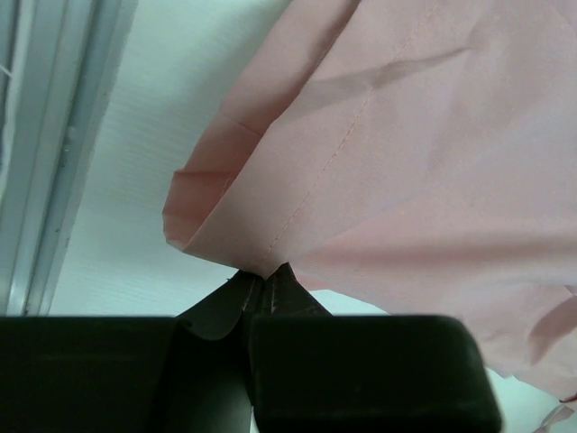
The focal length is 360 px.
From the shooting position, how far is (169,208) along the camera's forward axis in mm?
168

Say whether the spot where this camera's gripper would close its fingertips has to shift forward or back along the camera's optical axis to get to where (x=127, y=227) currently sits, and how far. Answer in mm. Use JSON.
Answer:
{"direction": "forward", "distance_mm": 44}

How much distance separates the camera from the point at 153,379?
3.3cm

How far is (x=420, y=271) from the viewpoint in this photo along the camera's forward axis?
0.222 meters

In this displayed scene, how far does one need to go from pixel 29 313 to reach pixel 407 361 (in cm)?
28.1

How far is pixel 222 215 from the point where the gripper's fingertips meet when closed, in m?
0.030

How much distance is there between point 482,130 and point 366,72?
73mm

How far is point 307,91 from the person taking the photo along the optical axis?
0.489 feet

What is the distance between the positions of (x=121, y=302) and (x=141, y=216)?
7.0 cm

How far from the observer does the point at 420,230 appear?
0.693 ft

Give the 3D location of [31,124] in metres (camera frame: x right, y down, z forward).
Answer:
(-0.121, -0.046, 0.169)

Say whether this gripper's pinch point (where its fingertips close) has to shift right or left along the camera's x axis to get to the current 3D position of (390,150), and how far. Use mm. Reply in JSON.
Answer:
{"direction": "right", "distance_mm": 57}

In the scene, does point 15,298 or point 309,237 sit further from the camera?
point 15,298

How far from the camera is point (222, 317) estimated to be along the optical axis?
0.079 m

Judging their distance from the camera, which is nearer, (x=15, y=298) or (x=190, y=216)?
(x=190, y=216)

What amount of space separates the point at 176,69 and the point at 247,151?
0.151 ft

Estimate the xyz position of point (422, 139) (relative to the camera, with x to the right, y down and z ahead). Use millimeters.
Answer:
(69, -40, 173)

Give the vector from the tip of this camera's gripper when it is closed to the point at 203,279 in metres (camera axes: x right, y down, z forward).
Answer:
(-0.044, 0.020, 0.072)

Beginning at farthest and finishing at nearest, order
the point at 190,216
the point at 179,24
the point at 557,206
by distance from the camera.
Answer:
the point at 557,206, the point at 190,216, the point at 179,24

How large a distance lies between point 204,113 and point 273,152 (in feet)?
0.150

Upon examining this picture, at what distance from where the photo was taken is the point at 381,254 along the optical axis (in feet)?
0.693

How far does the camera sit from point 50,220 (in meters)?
0.198

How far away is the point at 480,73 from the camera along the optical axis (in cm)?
16.5

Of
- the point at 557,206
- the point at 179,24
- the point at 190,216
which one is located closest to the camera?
the point at 179,24

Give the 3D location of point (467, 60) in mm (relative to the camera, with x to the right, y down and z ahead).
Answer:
(85, -73, 160)

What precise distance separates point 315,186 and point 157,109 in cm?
8.0

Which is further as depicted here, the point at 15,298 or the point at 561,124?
the point at 15,298
